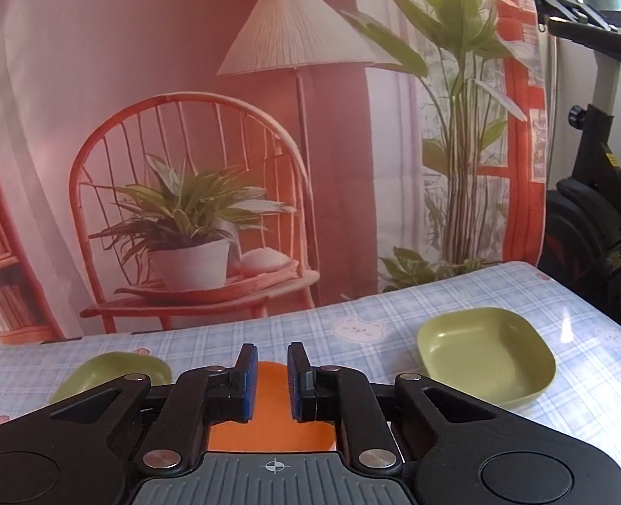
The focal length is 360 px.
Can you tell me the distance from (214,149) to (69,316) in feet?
1.464

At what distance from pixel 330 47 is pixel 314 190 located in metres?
0.238

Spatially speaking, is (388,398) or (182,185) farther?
(182,185)

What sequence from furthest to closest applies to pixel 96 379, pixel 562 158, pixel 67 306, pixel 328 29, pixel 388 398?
1. pixel 562 158
2. pixel 67 306
3. pixel 328 29
4. pixel 96 379
5. pixel 388 398

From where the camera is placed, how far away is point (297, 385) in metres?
0.096

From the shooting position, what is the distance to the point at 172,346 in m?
0.464

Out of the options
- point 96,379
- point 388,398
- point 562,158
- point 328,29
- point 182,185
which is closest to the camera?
point 388,398

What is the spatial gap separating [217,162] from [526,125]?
59.2 cm

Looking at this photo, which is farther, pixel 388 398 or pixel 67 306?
pixel 67 306

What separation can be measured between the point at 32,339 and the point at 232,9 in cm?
76.4

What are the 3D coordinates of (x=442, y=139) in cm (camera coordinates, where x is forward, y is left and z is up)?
(60.4, -23.8, 19.9)

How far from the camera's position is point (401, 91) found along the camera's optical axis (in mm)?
555

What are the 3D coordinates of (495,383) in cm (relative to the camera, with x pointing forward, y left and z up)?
(34.2, -20.3, -13.7)

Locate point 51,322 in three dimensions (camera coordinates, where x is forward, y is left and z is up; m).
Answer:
(0.610, 0.529, -0.141)

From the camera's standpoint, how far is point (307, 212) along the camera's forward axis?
62.6 centimetres

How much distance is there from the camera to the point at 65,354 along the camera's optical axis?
453 millimetres

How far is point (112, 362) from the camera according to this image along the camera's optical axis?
39.6cm

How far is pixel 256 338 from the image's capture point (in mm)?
468

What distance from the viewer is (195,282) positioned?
631 millimetres

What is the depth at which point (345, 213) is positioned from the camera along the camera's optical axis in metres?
0.640

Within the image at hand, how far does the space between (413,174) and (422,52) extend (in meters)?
0.217

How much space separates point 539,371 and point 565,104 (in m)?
0.986

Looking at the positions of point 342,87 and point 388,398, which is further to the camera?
point 342,87
